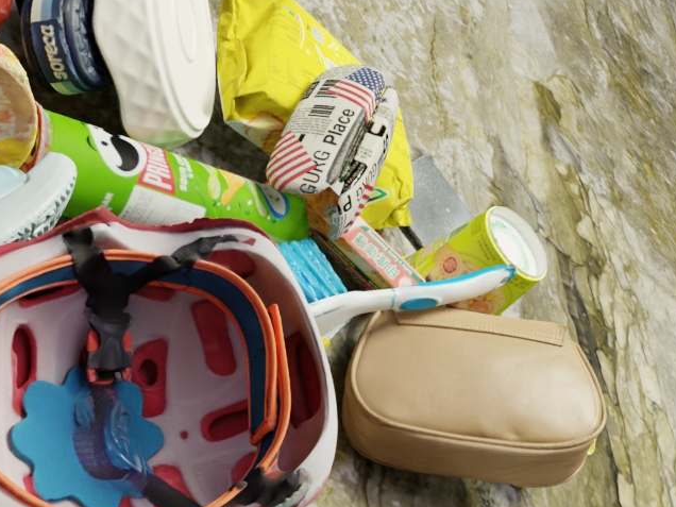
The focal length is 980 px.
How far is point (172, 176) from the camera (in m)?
0.696
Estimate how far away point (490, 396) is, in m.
0.746
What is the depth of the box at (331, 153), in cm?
80.2
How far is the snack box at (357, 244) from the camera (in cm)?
85.4
